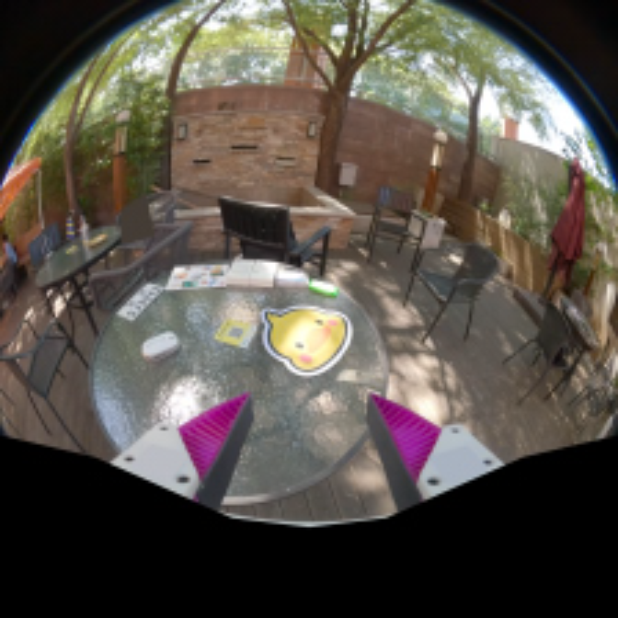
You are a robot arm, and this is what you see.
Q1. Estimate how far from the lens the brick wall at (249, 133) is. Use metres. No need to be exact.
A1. 3.13 m

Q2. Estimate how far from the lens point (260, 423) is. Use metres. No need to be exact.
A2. 0.40 m

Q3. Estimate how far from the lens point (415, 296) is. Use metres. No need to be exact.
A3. 2.22 m

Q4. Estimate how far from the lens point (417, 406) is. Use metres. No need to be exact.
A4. 1.24 m

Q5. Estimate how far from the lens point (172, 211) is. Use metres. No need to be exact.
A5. 1.62 m

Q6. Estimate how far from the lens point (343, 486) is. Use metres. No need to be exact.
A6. 0.84 m

